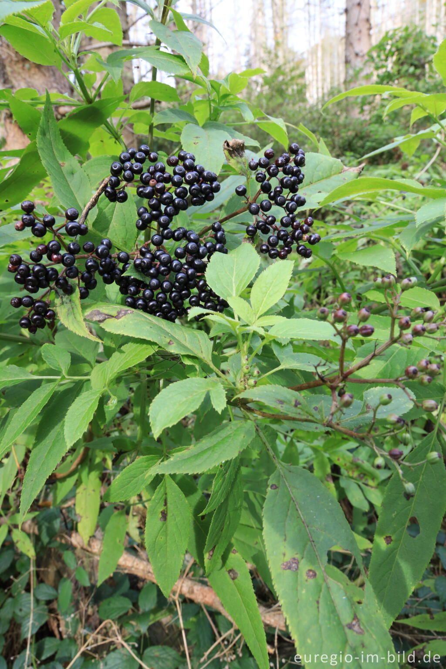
The green leaflet at pixel x=47, y=446, length end to end? (Unit: inches) Just the number. 3
Please give distance of the fallen branch at pixel x=148, y=575 from the green leaflet at pixel x=47, y=446. (Unit: inches) Just the number. 16
I'd like the distance from the camera to the green leaflet at pixel x=47, y=446. (Unit: inches) Just the number. 11
What's the depth to the black berry cluster at pixel x=282, y=200? (Unit: inches) Just the number. 12
Is the fallen branch at pixel x=148, y=575 small enough across to fit a 0.53 in opening? Yes or no? No
